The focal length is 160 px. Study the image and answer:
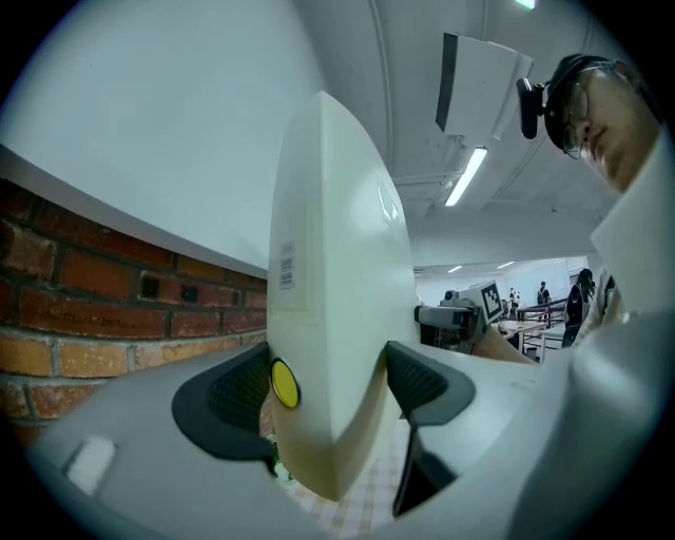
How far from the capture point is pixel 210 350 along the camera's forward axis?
25.1 centimetres

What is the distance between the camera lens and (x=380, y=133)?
4.742 feet

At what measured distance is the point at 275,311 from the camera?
2.88 inches

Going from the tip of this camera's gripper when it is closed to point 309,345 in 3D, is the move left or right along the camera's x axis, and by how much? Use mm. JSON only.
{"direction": "left", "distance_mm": 18}

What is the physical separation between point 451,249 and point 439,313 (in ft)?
11.747

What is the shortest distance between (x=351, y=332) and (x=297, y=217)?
5.9 cm

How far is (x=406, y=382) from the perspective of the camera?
0.210 ft

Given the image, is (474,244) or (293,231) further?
(474,244)

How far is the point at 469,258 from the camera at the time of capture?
275.0cm

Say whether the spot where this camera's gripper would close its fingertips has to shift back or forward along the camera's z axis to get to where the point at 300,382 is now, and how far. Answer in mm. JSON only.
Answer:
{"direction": "back", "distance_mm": 51}

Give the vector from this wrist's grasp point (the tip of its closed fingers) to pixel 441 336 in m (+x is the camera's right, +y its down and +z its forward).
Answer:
(0.168, 0.062, 0.112)

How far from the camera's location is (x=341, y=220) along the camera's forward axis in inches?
3.00

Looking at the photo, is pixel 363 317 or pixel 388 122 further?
pixel 388 122

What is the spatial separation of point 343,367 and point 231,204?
0.747 feet

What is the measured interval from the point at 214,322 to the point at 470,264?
158.06 inches

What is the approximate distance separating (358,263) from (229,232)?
18.4 centimetres

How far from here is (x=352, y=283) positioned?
0.076 m

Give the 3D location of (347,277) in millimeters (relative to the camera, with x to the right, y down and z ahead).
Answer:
(6, 5, 73)

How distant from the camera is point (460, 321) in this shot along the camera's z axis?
0.186 m

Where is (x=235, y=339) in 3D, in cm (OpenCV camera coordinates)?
(-23.3, 17.0, 32.0)

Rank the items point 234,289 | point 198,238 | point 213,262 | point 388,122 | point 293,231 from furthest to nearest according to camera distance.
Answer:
1. point 388,122
2. point 234,289
3. point 213,262
4. point 198,238
5. point 293,231

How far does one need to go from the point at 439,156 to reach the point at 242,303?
2.497m

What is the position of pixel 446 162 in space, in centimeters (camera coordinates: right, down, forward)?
(148.7, -139.3, 163.4)

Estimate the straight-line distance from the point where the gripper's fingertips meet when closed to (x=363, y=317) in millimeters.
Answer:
42

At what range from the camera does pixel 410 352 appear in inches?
2.58

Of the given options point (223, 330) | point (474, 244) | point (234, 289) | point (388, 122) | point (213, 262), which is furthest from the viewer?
point (474, 244)

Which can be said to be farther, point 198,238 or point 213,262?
point 213,262
